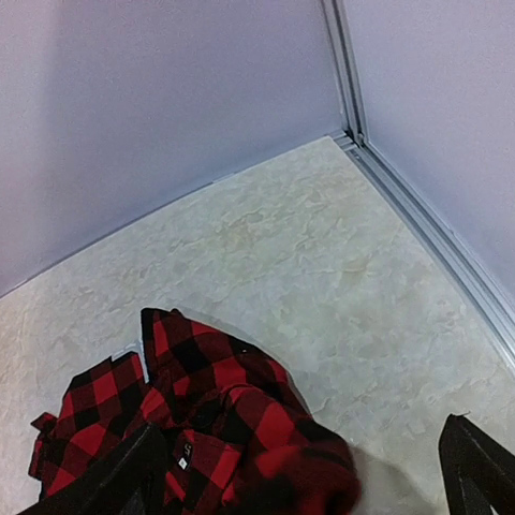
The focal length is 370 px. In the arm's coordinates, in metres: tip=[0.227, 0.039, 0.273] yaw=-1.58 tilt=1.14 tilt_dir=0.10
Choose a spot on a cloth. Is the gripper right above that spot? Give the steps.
Cloth: pixel (250, 453)
Going straight down, the gripper lands at: (369, 487)
Error right in the image ≈ -0.093 m
Error up in the image ≈ 0.031 m
Image right, in the arm's axes = (cos(yaw), sin(yaw)) = (cos(-1.58), sin(-1.58)) = (-0.009, -1.000)
Image up, in the arm's axes = (-sin(yaw), cos(yaw)) = (1.000, -0.009)
Move = error right × image right + error up × image up = -0.093 × (-0.009, -1.000) + 0.031 × (1.000, -0.009) = (0.032, 0.093) m
Goal = tip + move = (0.227, 0.039) + (0.032, 0.093) = (0.259, 0.132) m
Distance to move = √(0.032² + 0.093²) = 0.098 m
Lined up (within 0.02 m)? 0.098 ≥ 0.02, so no
